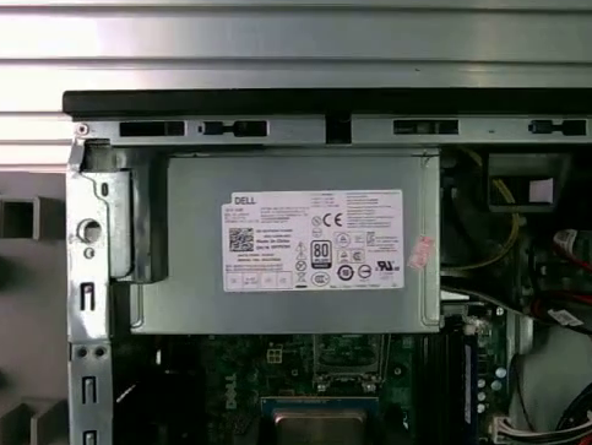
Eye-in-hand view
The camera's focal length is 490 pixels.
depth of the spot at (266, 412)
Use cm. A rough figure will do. approximately 15 cm
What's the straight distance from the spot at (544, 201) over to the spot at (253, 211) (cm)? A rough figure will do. approximately 13 cm
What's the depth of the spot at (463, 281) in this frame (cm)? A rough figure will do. approximately 35 cm
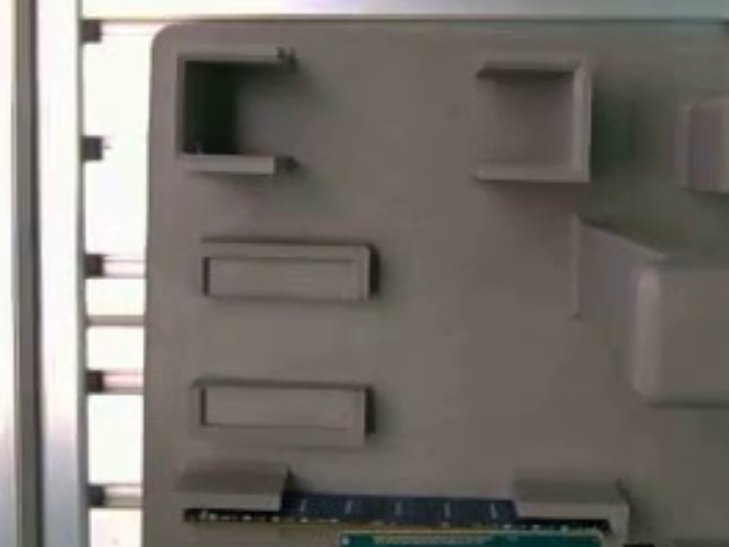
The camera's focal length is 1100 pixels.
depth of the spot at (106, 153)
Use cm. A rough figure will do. approximately 38 cm
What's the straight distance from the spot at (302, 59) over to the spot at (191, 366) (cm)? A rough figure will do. approximately 11 cm
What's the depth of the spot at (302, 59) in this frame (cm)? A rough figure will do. approximately 36 cm
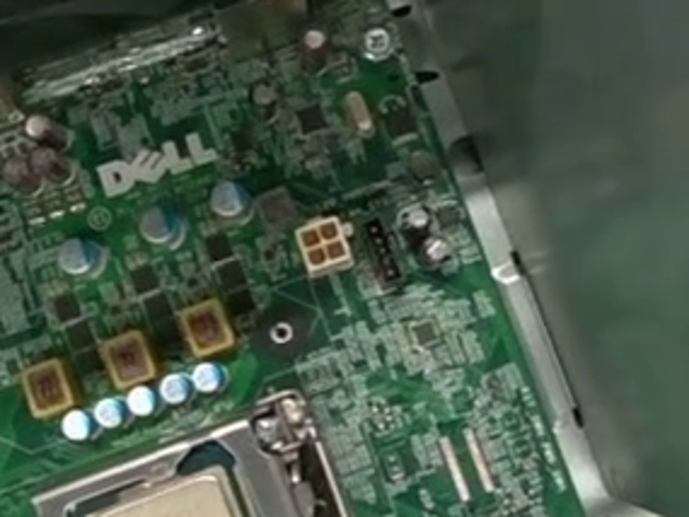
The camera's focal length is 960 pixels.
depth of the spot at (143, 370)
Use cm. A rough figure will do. approximately 21 cm
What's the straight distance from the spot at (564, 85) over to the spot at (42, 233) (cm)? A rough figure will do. approximately 12 cm
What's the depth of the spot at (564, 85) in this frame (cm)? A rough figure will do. approximately 15 cm
